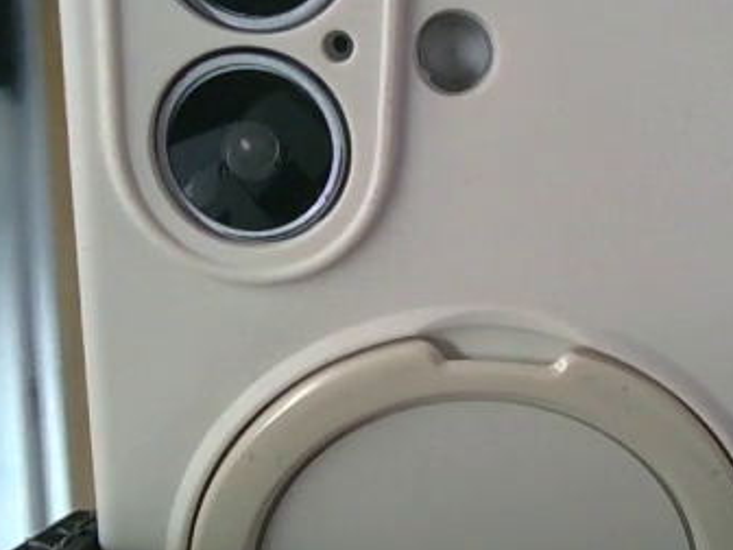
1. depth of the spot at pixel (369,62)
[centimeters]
6.8 cm
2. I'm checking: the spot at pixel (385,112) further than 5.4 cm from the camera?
Yes
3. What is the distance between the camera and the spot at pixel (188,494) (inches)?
3.2 in
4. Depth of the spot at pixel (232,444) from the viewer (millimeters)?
80 mm
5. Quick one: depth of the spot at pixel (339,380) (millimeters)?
75 mm
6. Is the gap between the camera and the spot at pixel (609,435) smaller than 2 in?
No
